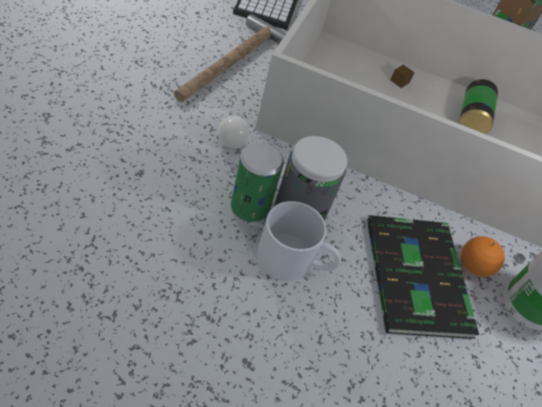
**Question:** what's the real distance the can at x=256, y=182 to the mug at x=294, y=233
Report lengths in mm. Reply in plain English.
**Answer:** The can at x=256, y=182 and the mug at x=294, y=233 sit about 121 millimetres from each other.

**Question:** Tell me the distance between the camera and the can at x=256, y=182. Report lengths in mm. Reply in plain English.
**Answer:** Measured from the camera, the can at x=256, y=182 is 808 millimetres away.

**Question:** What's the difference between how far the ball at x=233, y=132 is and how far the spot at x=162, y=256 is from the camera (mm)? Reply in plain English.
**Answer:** Behind the spot at x=162, y=256, at a greater camera distance, sits the ball at x=233, y=132, by 124 millimetres.

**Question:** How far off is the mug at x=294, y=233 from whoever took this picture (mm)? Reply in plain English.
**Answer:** The estimated depth of the mug at x=294, y=233 from the camera is 877 millimetres.

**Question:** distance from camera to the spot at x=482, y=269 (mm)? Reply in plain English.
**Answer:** The z-distance from the camera to the spot at x=482, y=269 is 868 millimetres.

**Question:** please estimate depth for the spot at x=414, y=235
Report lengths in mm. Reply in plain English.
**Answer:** The estimated depth of the spot at x=414, y=235 from the camera is 918 millimetres.

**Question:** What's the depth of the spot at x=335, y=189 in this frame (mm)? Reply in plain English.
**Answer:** The z-distance from the camera to the spot at x=335, y=189 is 817 millimetres.

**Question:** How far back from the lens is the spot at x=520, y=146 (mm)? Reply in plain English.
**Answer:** Seen from the camera, the spot at x=520, y=146 lies at a depth of 1140 millimetres.

